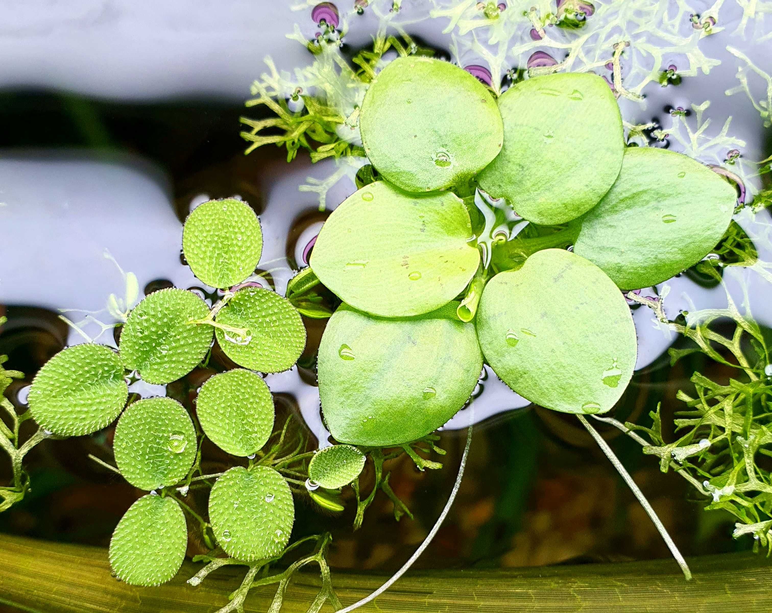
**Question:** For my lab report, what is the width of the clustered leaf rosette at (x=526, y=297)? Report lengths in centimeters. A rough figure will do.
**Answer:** 5

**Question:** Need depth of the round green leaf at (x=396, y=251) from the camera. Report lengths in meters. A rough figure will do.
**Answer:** 0.08

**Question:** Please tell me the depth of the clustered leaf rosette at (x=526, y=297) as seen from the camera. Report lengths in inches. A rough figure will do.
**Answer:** 3

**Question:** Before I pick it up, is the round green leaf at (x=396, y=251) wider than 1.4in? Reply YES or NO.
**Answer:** NO

